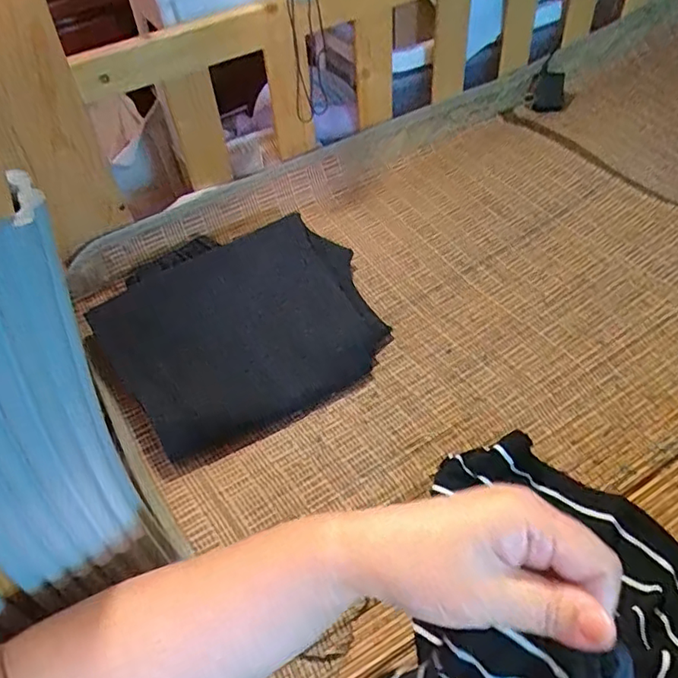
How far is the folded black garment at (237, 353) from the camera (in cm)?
67.2
